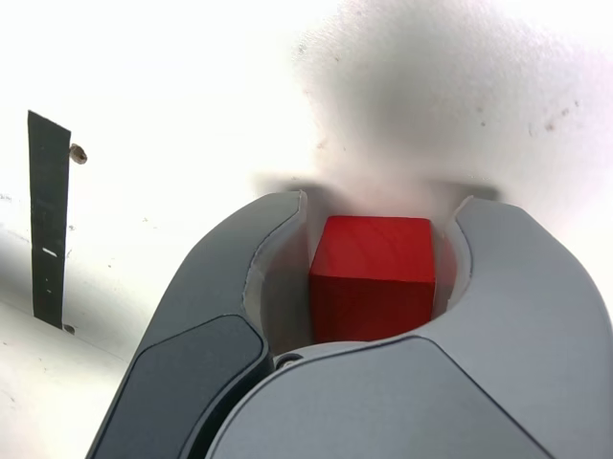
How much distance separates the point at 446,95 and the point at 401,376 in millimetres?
97

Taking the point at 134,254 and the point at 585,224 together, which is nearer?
the point at 585,224

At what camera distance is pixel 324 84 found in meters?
0.128

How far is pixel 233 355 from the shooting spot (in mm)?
70

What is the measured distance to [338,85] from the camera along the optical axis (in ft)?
0.415

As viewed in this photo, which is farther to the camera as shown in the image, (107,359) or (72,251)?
(107,359)

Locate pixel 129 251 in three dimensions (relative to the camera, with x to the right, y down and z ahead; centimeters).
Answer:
(-8.9, 1.1, 19.2)

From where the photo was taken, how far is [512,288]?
0.237 ft

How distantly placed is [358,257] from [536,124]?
0.072m

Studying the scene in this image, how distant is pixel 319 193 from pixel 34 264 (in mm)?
178

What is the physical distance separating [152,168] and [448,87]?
0.121m

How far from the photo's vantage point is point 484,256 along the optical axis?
81 millimetres

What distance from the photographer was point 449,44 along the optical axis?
0.371 feet

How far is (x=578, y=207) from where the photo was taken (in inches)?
5.14

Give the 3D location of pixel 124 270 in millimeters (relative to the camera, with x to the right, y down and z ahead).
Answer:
(-96, 22, 200)

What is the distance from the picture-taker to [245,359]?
0.225 feet

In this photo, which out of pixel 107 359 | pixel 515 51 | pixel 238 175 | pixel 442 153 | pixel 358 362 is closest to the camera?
pixel 358 362

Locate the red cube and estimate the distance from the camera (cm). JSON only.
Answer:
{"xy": [372, 311], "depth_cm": 12.5}
